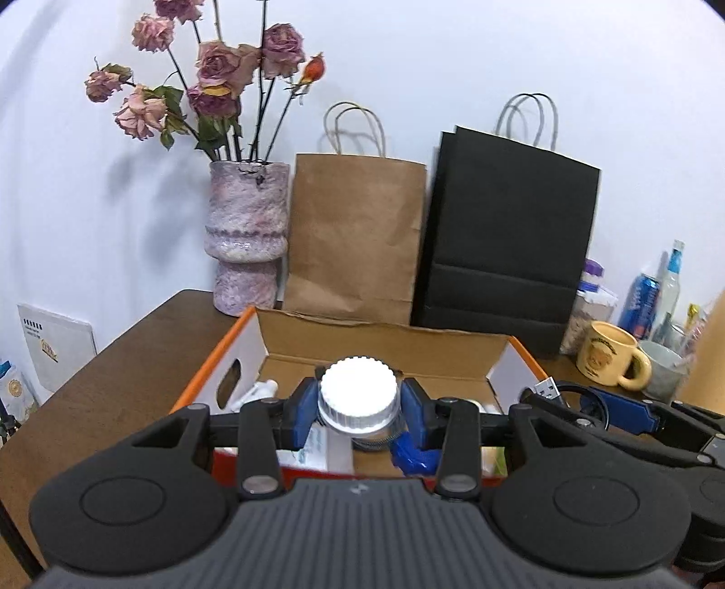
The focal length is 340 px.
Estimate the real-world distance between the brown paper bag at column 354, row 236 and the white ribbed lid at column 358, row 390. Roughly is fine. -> 385 mm.
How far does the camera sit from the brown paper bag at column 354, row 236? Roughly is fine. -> 506 mm.
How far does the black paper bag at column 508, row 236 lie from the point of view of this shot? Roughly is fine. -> 450 mm.
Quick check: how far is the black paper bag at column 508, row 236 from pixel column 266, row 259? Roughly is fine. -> 354 mm.
